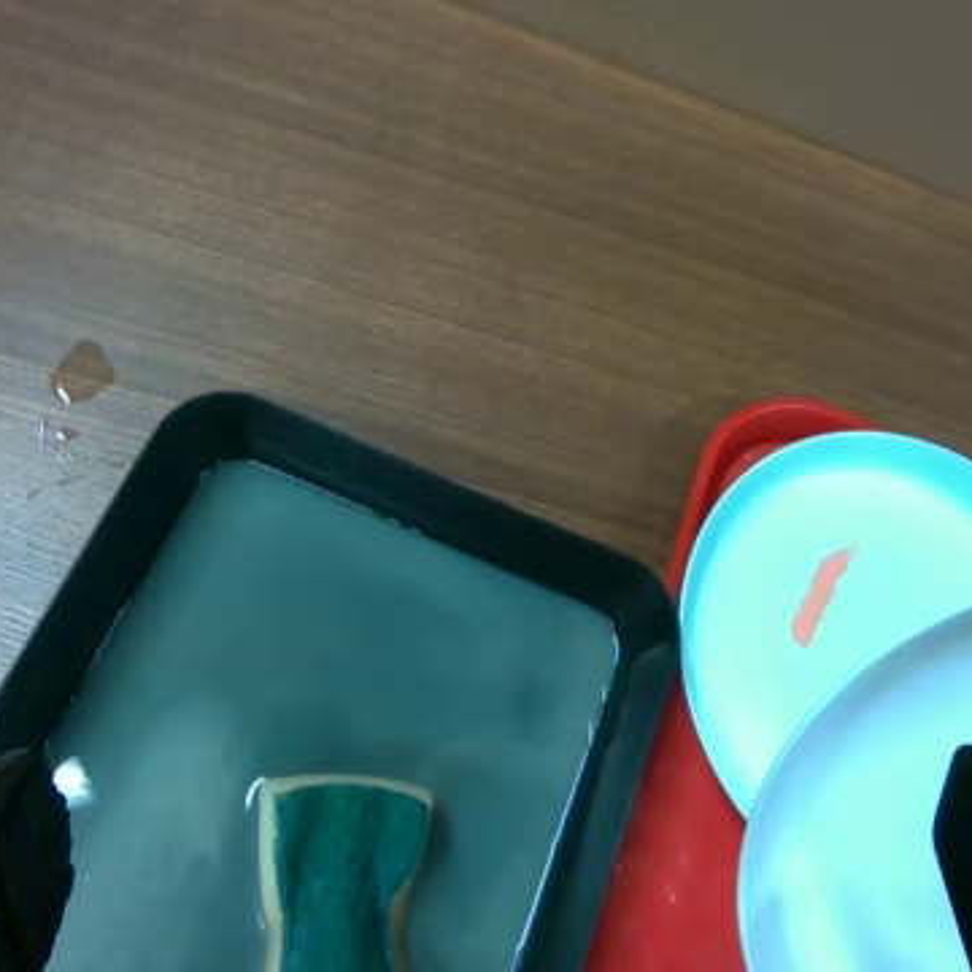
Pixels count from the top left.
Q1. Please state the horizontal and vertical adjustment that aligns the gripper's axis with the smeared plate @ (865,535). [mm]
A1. 149 right, 105 down

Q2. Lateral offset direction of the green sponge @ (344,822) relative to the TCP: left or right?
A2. left

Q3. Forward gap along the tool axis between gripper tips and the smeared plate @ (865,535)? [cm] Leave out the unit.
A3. 24.5

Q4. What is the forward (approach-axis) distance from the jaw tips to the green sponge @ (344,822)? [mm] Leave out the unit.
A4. 125

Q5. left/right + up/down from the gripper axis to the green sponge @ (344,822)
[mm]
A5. 48 left, 138 down

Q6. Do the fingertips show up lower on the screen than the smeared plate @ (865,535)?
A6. yes

